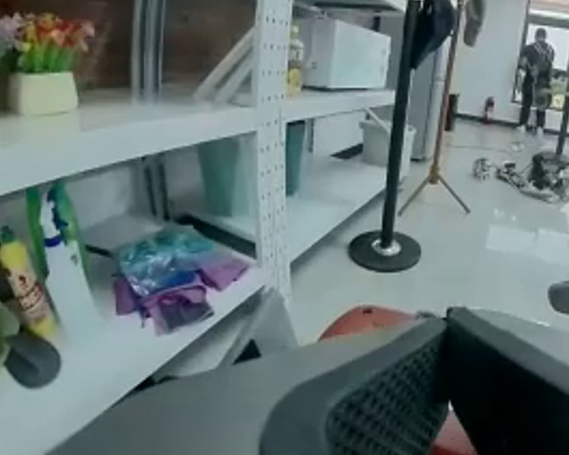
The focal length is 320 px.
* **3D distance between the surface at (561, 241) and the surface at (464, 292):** 723 mm
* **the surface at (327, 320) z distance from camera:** 1006 mm
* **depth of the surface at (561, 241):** 1190 mm
